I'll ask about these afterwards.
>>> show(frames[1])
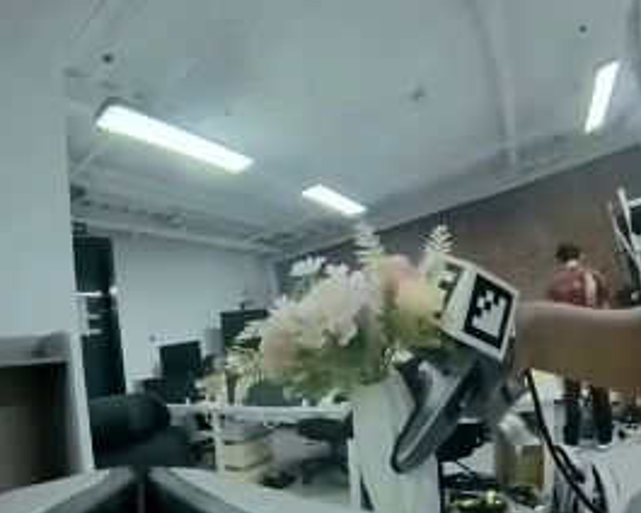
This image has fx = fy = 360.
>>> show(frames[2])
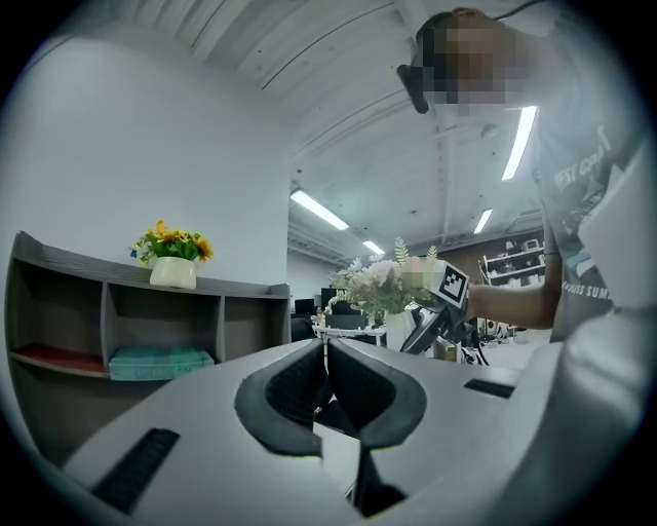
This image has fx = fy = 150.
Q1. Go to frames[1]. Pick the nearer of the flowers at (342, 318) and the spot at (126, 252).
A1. flowers at (342, 318)

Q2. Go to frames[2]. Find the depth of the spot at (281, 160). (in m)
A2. 0.86

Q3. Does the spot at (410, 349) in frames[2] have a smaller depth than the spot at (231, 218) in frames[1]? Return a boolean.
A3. True

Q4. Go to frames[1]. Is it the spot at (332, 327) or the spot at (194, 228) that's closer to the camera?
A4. spot at (332, 327)

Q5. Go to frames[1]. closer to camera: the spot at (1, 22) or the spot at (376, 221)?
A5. spot at (1, 22)

